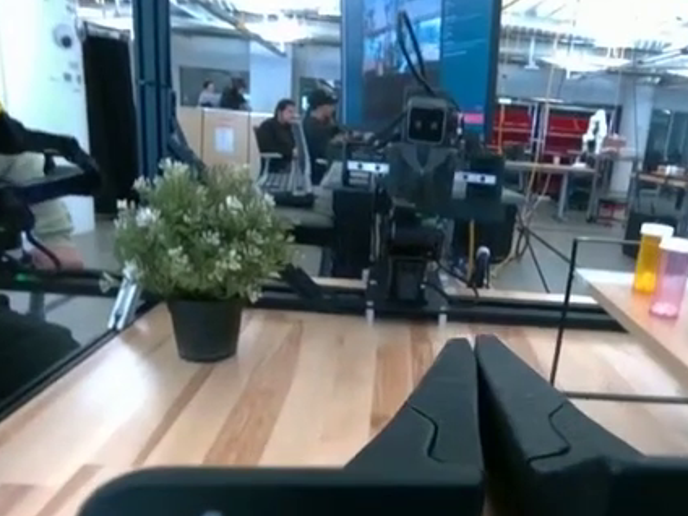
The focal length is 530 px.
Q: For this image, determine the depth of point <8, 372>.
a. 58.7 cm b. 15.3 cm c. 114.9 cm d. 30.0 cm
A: a. 58.7 cm
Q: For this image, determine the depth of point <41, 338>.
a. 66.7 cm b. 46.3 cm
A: a. 66.7 cm
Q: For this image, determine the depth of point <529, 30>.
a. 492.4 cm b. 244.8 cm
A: a. 492.4 cm
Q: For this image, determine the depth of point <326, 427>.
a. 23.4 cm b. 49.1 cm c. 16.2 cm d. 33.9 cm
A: b. 49.1 cm
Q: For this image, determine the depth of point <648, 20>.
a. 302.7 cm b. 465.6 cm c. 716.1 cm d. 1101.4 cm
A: b. 465.6 cm
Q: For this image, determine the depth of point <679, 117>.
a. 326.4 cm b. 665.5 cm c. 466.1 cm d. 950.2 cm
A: c. 466.1 cm
